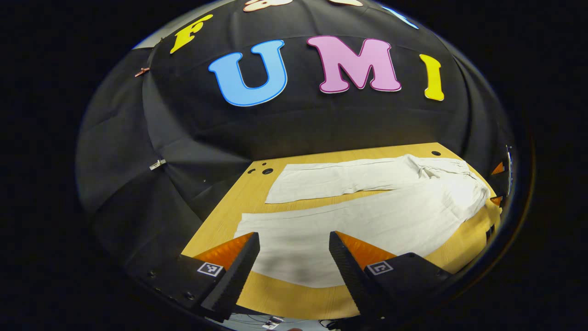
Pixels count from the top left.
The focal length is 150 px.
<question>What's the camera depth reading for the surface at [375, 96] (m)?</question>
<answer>0.446 metres</answer>
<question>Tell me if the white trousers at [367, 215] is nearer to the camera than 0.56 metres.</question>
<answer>yes</answer>
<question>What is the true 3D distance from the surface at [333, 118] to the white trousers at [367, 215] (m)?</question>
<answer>0.435 metres</answer>
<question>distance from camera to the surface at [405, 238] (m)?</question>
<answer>0.214 metres</answer>
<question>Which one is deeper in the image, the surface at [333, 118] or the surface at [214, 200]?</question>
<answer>the surface at [214, 200]</answer>
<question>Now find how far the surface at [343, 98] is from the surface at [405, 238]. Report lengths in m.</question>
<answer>0.548 metres</answer>
